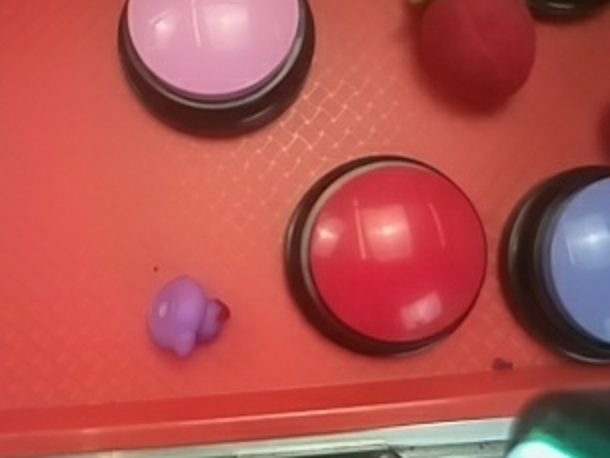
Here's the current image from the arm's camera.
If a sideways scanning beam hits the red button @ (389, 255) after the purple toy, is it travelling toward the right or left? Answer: right
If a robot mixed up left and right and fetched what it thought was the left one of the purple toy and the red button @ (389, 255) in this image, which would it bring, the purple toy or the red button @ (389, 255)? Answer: the red button
